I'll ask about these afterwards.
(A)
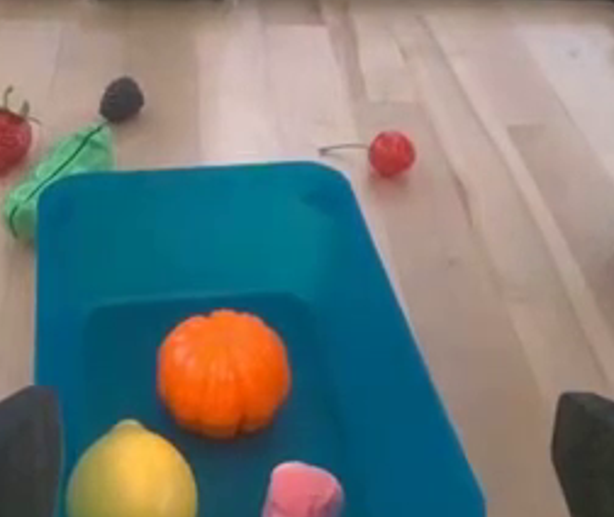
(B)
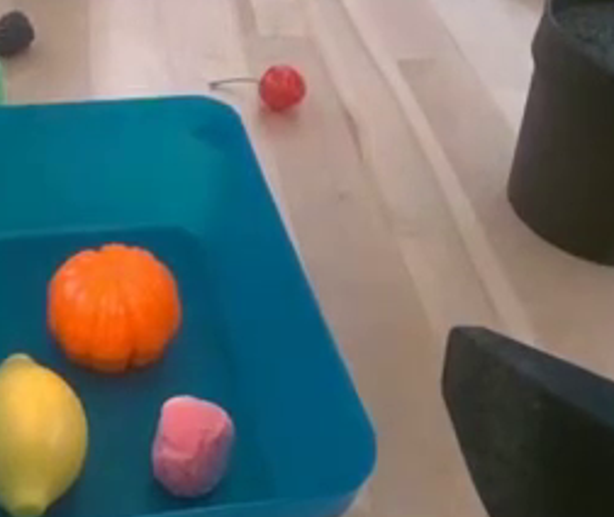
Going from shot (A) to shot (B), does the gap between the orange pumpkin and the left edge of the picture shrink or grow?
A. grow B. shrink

B.

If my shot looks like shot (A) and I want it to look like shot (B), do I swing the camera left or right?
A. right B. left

A.

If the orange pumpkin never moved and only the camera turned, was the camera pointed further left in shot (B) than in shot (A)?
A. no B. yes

A.

